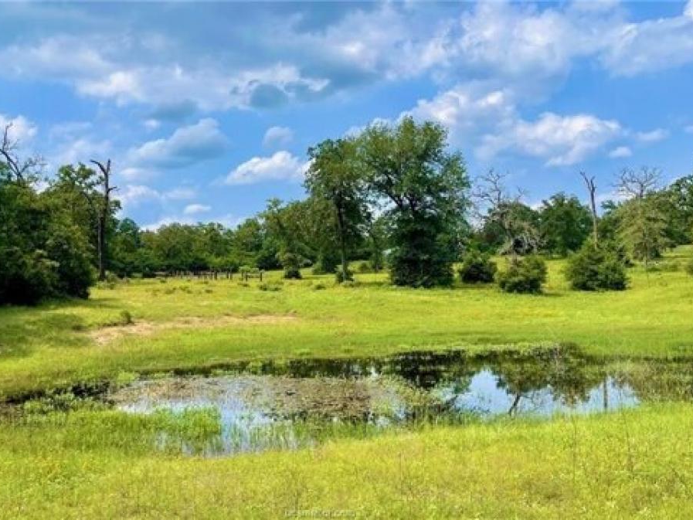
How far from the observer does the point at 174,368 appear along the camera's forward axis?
977 inches

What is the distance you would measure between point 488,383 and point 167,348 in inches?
519

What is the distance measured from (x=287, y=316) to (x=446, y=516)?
30917mm

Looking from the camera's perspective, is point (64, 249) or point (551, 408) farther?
point (64, 249)

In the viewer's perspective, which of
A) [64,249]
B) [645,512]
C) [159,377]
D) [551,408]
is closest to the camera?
[645,512]

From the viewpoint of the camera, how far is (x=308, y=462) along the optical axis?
1173cm

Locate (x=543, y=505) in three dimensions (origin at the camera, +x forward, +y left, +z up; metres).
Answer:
(9.26, -2.52, -3.14)

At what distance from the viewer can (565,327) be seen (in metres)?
33.6

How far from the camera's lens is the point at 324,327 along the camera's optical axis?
3455 cm

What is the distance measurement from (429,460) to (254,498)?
3132 mm

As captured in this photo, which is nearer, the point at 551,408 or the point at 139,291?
the point at 551,408

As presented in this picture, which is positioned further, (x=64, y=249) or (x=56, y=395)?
(x=64, y=249)

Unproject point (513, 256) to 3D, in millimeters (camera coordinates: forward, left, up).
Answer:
(71291, -16446, 383)

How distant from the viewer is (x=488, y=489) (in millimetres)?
9885

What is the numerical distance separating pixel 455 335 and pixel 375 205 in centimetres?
3878

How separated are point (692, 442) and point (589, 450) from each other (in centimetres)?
176

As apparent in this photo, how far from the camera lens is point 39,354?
26076 mm

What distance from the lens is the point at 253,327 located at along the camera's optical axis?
113ft

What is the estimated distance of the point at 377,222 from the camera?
2720 inches

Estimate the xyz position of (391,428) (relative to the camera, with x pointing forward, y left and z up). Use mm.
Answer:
(14920, -928, -3502)

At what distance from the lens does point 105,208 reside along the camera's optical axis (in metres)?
67.8

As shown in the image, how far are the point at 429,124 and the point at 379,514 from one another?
59.5 meters

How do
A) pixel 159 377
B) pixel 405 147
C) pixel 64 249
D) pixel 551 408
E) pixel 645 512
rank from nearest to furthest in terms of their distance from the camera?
1. pixel 645 512
2. pixel 551 408
3. pixel 159 377
4. pixel 64 249
5. pixel 405 147
